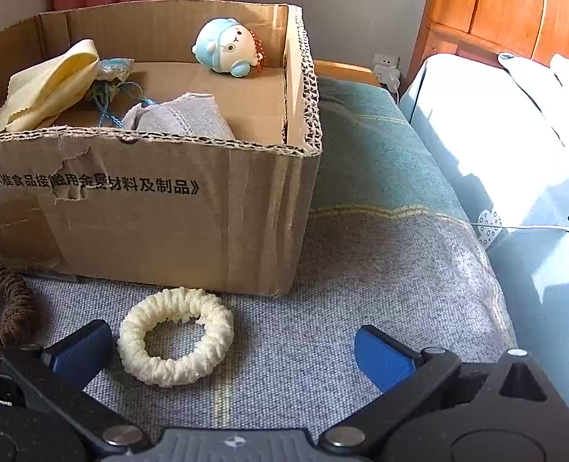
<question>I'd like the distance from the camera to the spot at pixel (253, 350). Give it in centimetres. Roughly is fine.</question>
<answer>Estimated at 15 centimetres.</answer>
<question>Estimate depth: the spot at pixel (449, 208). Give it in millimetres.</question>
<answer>About 229 millimetres.</answer>
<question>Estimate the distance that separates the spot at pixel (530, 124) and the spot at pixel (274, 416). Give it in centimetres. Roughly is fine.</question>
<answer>Best guess: 83 centimetres.</answer>
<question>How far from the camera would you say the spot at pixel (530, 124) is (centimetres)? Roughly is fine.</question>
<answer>Close to 67 centimetres.</answer>
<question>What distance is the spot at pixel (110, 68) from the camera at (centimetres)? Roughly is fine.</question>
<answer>About 24 centimetres.</answer>
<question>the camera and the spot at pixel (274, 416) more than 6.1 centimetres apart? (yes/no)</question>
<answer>Yes</answer>
